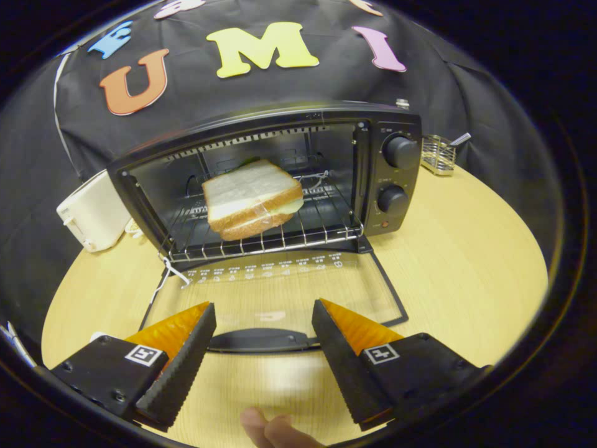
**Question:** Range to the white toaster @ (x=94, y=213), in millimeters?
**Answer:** Its depth is about 250 mm.

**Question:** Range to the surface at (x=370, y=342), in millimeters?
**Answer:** Its depth is about 85 mm.

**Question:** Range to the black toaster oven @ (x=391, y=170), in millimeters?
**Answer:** Its depth is about 187 mm.

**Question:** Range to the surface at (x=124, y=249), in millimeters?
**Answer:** Its depth is about 302 mm.

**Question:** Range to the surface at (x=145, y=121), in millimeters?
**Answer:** Its depth is about 449 mm.

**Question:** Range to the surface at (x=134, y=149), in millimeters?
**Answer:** Its depth is about 147 mm.

